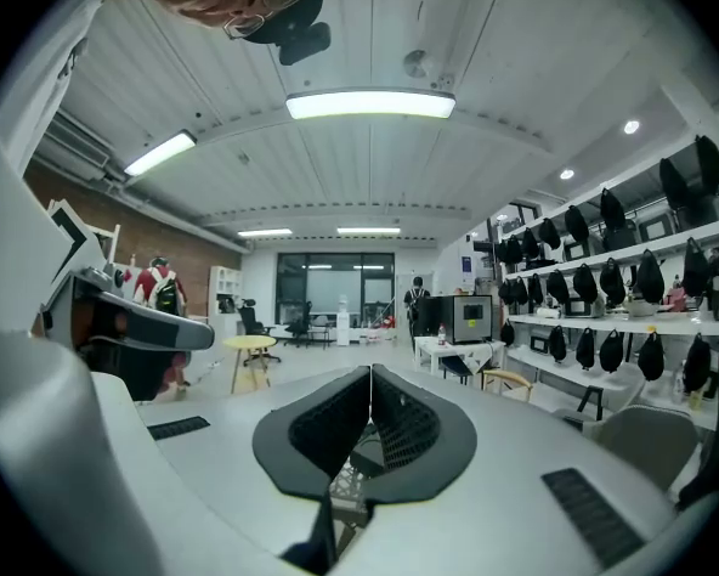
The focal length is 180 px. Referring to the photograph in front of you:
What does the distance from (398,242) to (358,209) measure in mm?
2129

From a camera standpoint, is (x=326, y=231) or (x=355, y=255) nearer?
(x=326, y=231)

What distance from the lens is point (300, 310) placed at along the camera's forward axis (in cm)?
495.6

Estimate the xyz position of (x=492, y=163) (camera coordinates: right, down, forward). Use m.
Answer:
(1.653, -1.548, 1.674)

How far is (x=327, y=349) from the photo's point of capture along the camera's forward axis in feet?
13.475

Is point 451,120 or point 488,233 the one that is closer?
point 451,120

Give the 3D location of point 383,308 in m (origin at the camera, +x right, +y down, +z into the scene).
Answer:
(0.639, 0.546, 4.917)

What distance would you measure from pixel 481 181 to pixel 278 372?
4237 millimetres

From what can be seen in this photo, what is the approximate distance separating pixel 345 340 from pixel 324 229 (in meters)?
2.810

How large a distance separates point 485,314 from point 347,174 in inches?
93.72

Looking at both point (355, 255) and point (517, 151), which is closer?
point (517, 151)

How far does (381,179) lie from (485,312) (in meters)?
2.152

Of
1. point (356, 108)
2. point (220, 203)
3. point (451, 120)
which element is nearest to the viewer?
point (356, 108)

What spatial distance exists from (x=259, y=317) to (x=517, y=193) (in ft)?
21.200

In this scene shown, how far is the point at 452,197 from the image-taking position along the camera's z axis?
263.2 centimetres

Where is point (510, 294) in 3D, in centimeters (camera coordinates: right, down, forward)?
(144.6, 8.1, 144.8)

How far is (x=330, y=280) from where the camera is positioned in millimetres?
5007

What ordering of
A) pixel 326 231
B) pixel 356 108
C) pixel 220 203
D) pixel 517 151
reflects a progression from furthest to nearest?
pixel 326 231, pixel 220 203, pixel 517 151, pixel 356 108

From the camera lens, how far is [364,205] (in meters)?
3.064

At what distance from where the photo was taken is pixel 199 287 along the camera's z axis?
3.523 m

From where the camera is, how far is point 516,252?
4.551 ft

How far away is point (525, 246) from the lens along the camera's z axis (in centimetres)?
123.0

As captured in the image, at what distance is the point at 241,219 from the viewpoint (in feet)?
10.241
